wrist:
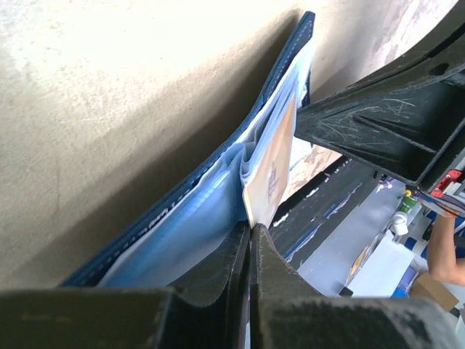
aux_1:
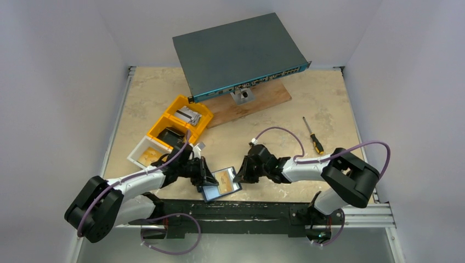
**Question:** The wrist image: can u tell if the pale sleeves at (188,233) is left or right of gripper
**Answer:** Left.

